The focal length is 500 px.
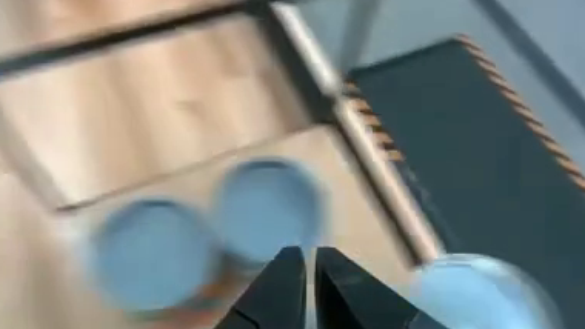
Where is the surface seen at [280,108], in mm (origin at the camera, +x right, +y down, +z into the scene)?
(-10, -47, 432)

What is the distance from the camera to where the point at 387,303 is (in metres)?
0.079

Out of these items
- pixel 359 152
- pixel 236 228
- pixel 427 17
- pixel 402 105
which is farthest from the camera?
pixel 427 17

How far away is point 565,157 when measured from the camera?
4.789 ft

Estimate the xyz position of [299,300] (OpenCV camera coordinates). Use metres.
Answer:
(0.001, 0.022, 0.080)

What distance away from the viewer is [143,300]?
9.48 inches

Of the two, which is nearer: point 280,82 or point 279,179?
point 279,179

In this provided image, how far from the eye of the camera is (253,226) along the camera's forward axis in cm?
27.0

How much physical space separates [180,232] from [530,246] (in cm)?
124.1

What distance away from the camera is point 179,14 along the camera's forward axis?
0.482m

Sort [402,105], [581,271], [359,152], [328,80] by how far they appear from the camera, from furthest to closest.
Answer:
[402,105]
[581,271]
[328,80]
[359,152]

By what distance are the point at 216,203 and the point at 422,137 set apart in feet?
4.091

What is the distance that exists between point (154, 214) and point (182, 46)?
0.777 ft

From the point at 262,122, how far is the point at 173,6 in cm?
15.8

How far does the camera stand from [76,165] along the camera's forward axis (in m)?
0.389

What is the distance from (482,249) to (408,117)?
1.401 feet

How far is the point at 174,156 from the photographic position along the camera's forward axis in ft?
1.314

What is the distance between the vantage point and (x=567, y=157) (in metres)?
1.460

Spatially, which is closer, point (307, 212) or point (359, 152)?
point (307, 212)

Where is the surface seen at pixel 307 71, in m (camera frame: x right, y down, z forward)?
(0.012, -0.080, 0.443)

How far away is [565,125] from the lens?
1521mm

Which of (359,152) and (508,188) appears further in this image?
(508,188)

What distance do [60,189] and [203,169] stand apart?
121 mm
